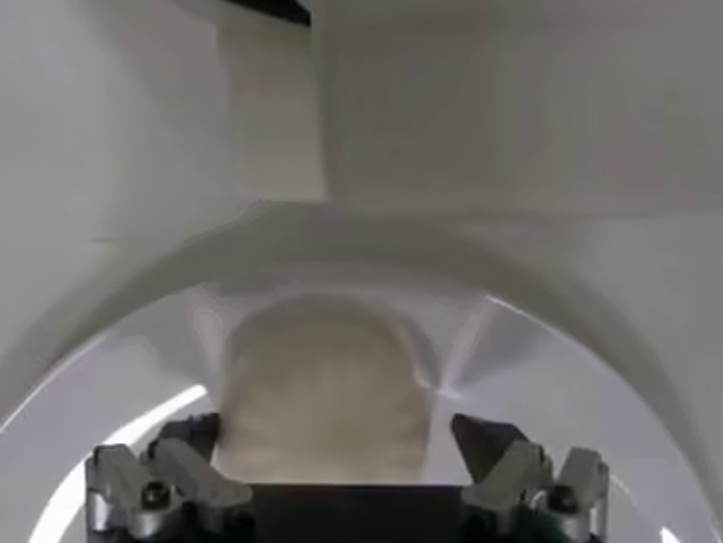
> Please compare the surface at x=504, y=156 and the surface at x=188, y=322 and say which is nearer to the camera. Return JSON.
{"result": "surface at x=188, y=322"}
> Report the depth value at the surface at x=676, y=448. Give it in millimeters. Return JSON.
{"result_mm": 249}
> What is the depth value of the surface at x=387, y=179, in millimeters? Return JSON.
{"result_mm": 257}
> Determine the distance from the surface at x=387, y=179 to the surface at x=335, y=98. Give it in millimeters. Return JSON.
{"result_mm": 40}
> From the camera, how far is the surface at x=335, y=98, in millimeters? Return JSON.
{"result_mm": 256}
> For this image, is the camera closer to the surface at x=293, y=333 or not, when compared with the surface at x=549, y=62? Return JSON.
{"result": true}
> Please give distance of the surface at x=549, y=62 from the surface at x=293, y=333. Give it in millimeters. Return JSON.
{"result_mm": 158}
